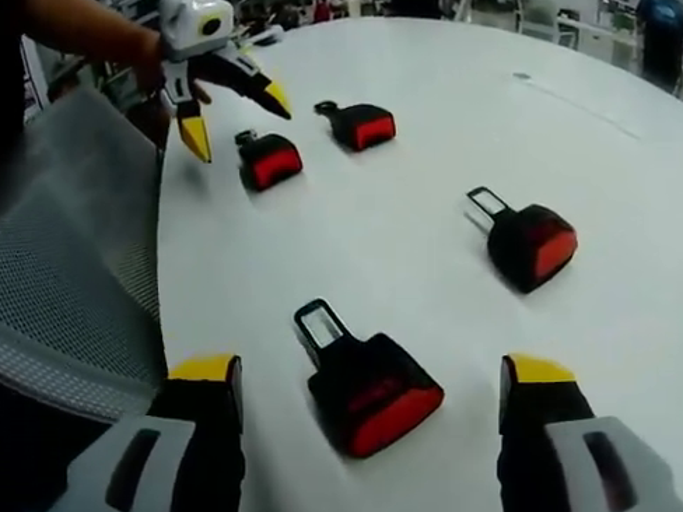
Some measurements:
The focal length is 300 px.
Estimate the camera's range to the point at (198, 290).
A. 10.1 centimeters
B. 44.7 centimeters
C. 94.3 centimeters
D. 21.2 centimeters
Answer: D
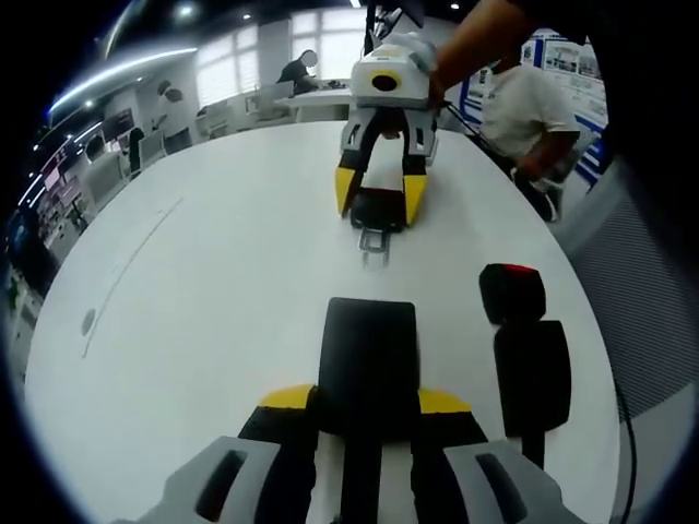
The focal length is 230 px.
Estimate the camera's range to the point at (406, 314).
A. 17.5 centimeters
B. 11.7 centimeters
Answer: B
